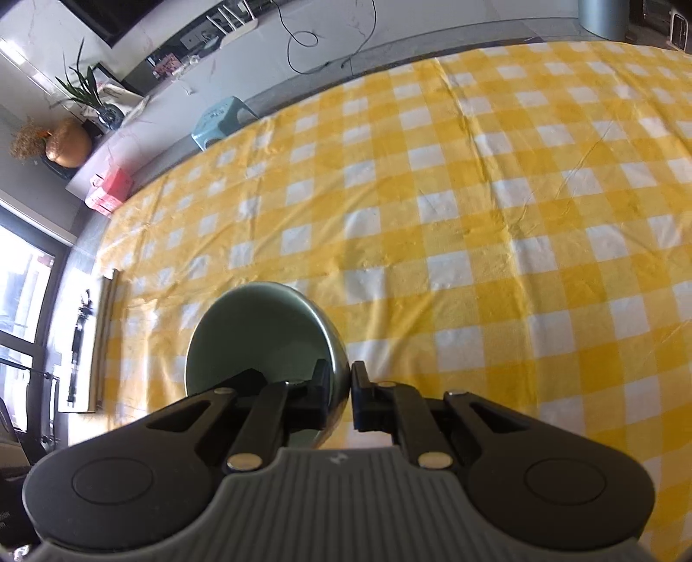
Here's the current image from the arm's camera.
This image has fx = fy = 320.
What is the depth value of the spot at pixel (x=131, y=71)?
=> 121.8 cm
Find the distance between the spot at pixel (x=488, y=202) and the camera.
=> 22.4 cm
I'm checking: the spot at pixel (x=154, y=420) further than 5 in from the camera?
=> no
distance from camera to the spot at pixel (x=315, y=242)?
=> 27.6 cm
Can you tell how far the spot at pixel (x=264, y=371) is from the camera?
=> 17.6 cm
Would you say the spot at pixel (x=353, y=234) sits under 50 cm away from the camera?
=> yes
